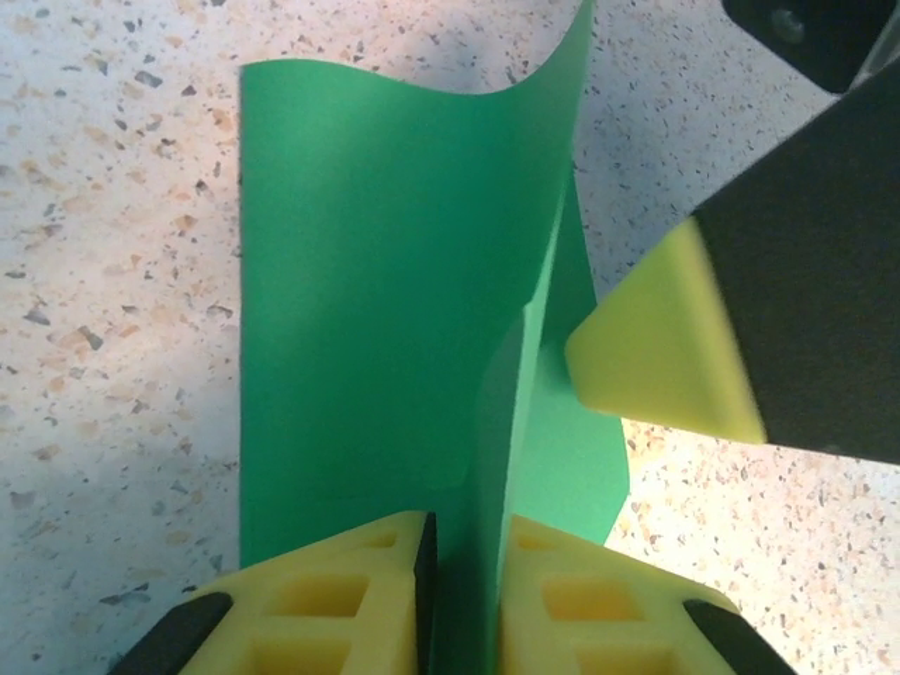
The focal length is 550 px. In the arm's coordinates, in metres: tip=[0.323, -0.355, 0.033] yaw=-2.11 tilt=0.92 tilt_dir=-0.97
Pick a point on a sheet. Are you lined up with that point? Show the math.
Sheet: at (366, 281)
Where the gripper would land, going straight down: (407, 536)
Offset right in the image ~ -0.013 m
Offset up in the image ~ 0.053 m
Image right, in the arm's axes = (cos(yaw), sin(yaw)) = (cos(-2.11), sin(-2.11)) = (-0.513, -0.858)
Image up, in the arm's axes = (-sin(yaw), cos(yaw)) = (0.858, -0.513)
Move = offset right * image right + offset up * image up = -0.013 * (-0.513, -0.858) + 0.053 * (0.858, -0.513) = (0.052, -0.016) m
New position = tip + move = (0.323, -0.355) + (0.052, -0.016) = (0.375, -0.371) m
Length of the move = sqrt(0.052**2 + (-0.016)**2) = 0.054 m
Lined up (within 0.02 m)? 0.054 >= 0.02, so no
